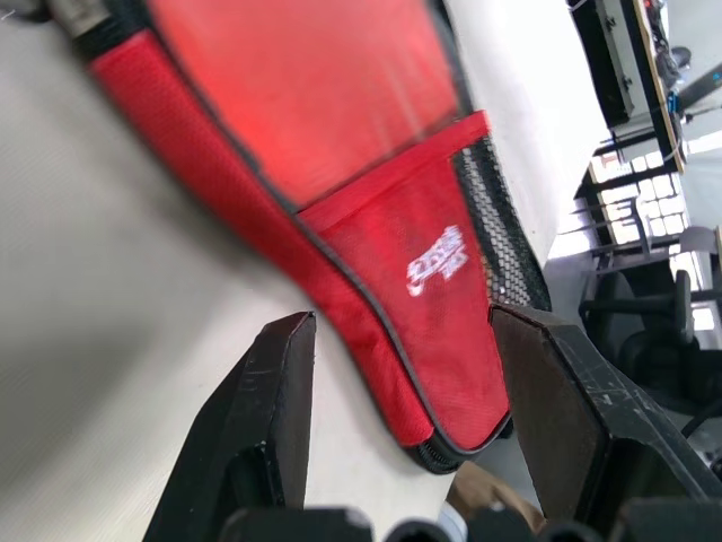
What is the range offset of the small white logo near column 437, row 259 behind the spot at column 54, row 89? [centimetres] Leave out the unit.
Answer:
9.6
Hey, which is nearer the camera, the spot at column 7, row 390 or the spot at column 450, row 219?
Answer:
spot at column 7, row 390
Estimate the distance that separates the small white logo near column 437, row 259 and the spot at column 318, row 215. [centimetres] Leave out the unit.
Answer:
7.2
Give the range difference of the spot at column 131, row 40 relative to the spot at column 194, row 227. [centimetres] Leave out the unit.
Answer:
-2.0
